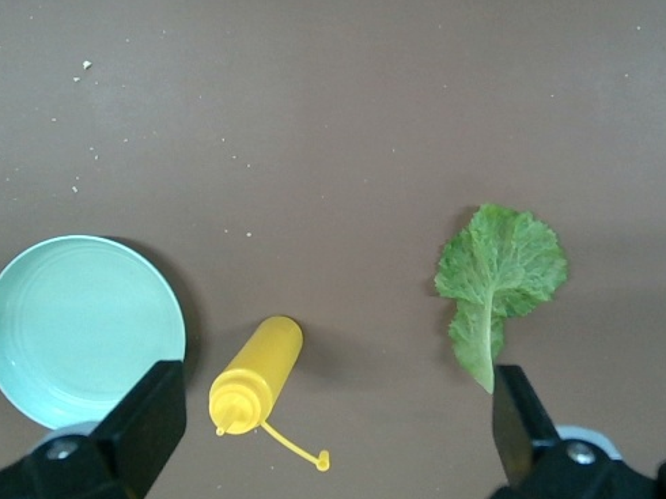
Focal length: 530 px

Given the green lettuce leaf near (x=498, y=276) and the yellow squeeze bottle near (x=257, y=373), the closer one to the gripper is the yellow squeeze bottle.
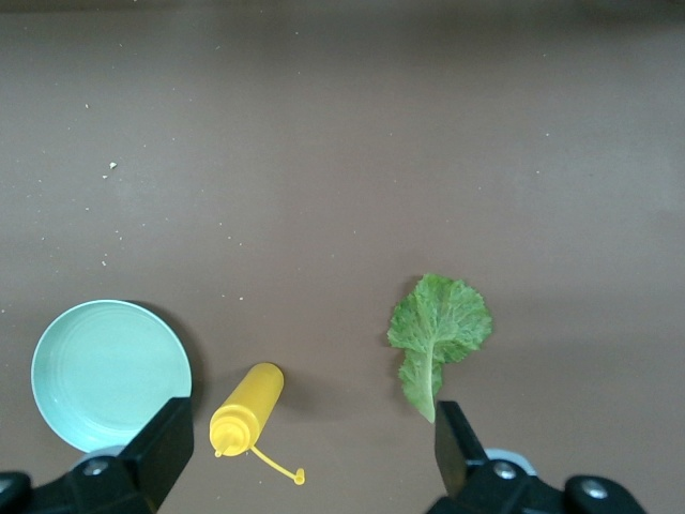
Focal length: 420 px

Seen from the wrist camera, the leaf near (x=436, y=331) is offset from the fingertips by 12.2 centimetres right.
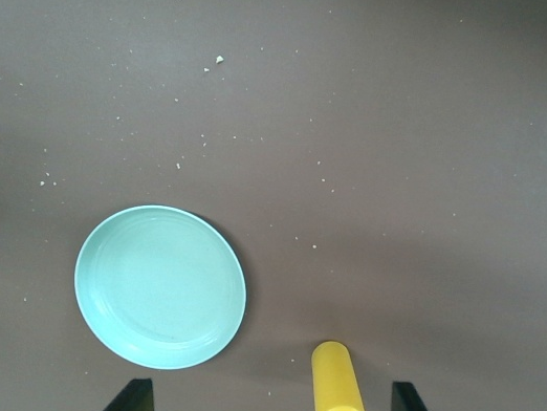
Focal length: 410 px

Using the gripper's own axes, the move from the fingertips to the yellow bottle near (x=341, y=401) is 4.8 centimetres right, 11.3 centimetres down and 20.4 centimetres forward.
